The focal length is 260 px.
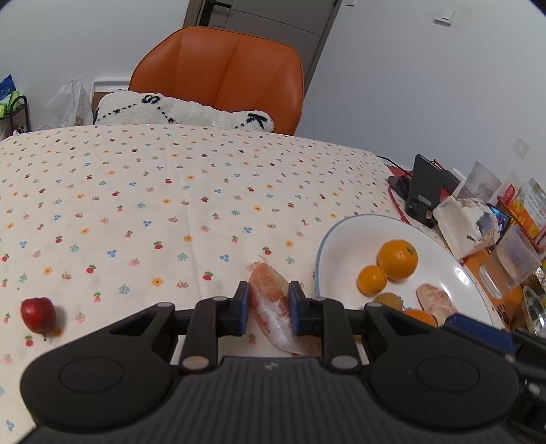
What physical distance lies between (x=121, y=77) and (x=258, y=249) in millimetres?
1541

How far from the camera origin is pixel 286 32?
1.222 meters

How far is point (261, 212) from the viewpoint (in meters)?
0.247

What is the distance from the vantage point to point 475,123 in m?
0.611

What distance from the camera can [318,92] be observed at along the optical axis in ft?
4.724

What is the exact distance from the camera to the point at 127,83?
1.137m

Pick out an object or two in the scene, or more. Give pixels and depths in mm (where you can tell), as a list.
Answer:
- small red fruit (38,314)
- white plate (341,232): 201 mm
- orange chair (221,71): 594 mm
- white cushion (184,110): 540 mm
- peeled pink citrus segment (269,303): 133 mm
- flower-print tablecloth (136,190): 217 mm

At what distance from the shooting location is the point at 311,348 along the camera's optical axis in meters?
0.125

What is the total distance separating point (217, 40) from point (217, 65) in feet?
0.266

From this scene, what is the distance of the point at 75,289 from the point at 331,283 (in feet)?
0.601

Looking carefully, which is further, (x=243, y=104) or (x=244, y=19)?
(x=244, y=19)

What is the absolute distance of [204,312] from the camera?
3.54 inches

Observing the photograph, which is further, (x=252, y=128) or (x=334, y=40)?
(x=334, y=40)

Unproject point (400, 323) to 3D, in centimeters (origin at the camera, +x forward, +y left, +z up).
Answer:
(7.9, -4.7, -3.5)

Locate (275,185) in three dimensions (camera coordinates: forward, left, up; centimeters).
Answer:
(29.0, -0.6, 4.9)

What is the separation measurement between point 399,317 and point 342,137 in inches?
53.56

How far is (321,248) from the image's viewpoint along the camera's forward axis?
6.89 inches

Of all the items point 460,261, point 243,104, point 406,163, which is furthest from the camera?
point 406,163
